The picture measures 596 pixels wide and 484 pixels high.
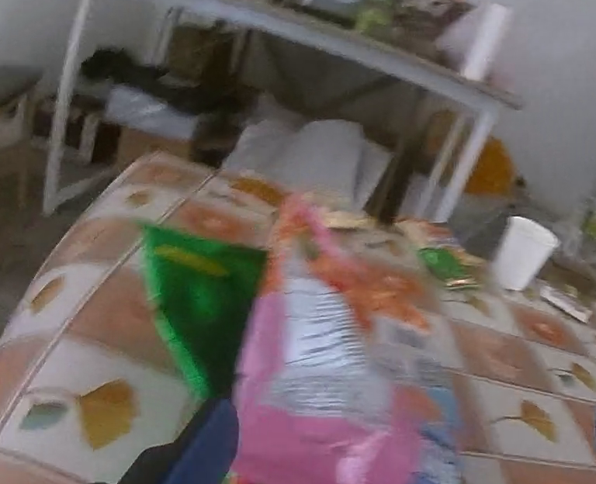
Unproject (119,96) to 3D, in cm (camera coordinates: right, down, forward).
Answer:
(-53.5, -41.3, 127.4)

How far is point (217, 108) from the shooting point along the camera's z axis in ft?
4.58

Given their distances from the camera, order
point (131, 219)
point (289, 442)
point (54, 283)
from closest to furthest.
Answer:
1. point (289, 442)
2. point (54, 283)
3. point (131, 219)

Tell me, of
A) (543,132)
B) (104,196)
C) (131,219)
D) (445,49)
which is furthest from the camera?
(543,132)

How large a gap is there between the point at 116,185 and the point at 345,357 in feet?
1.39

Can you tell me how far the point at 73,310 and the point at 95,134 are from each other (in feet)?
5.32

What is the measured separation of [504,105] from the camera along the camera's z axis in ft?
3.09

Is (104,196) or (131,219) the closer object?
(131,219)

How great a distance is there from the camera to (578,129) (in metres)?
2.01

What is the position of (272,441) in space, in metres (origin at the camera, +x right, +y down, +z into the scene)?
(-0.012, 0.072, 0.164)

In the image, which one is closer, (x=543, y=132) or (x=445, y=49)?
(x=445, y=49)

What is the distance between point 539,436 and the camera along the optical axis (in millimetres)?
307

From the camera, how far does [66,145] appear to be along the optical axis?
1752 millimetres

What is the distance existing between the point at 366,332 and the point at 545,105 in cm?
220.9

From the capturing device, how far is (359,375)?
0.20m

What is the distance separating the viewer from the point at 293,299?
0.24 m

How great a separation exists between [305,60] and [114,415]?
6.400 feet

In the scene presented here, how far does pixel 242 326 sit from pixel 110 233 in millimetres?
208

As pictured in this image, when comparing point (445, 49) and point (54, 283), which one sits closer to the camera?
point (54, 283)

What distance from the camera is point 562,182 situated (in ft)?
6.92

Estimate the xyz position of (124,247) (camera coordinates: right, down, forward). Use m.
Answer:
(-0.149, 0.003, 0.389)

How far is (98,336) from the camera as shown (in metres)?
0.28

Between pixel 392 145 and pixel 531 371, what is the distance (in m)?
1.49
